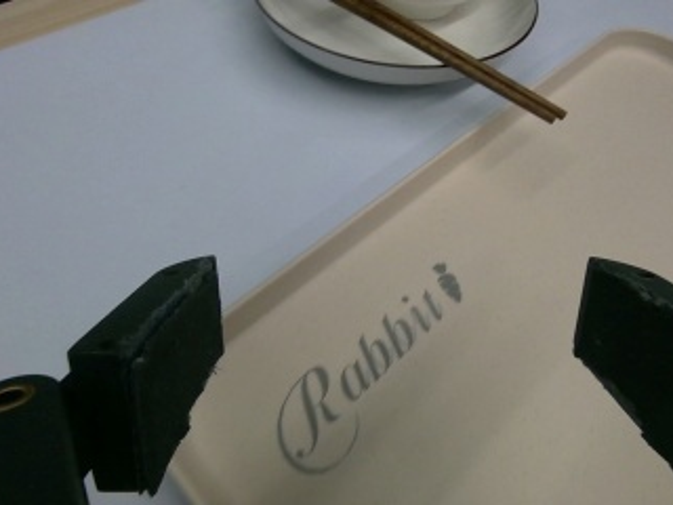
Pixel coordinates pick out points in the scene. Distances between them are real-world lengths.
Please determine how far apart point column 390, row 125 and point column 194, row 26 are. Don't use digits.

Fifteen centimetres.

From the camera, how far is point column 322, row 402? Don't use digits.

Seventeen centimetres.

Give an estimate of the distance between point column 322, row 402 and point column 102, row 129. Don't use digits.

Nineteen centimetres.

